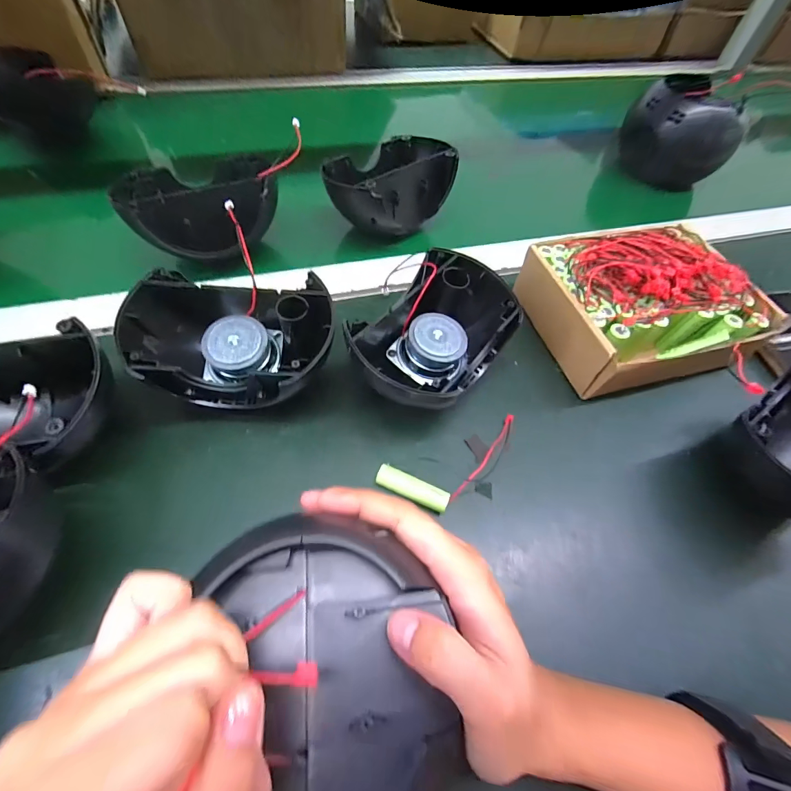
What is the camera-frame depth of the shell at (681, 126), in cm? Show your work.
Edge pixels: (618, 131), (746, 131)
True size across the view ~ 15.7 cm
Apparent size = 746 - 618 = 128 px
Focal length ~ 390 px
Depth = focal length * true size / apparent size = 390 * 15.7 / 128 = 47.8 cm
